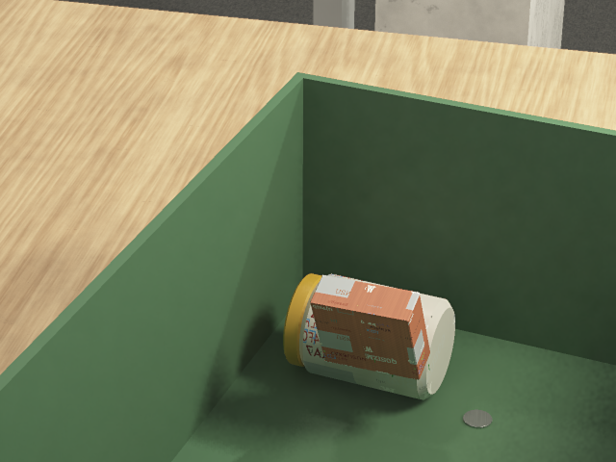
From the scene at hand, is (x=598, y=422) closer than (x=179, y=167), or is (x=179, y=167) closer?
(x=598, y=422)

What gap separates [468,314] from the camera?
157.7 centimetres

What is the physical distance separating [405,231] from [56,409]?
44.8 cm

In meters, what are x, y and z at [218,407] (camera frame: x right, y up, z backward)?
(-0.074, -0.146, -1.486)

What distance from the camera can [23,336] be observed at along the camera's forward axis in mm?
1581

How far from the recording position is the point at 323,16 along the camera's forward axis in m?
3.75

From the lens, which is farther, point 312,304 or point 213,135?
point 213,135

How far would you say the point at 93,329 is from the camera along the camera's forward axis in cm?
124.2

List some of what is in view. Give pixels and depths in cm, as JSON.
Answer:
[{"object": "coin", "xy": [477, 419], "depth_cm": 147.1}]

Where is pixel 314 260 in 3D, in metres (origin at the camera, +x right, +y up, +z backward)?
(0.006, -0.026, -1.614)

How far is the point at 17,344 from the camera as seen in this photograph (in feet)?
5.15

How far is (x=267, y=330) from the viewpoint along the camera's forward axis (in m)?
1.57

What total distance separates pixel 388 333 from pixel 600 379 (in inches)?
9.14

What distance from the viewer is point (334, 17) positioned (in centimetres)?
374.1

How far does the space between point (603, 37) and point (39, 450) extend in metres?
3.25

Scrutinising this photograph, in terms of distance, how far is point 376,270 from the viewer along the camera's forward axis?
5.226ft

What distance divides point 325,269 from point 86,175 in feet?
1.12
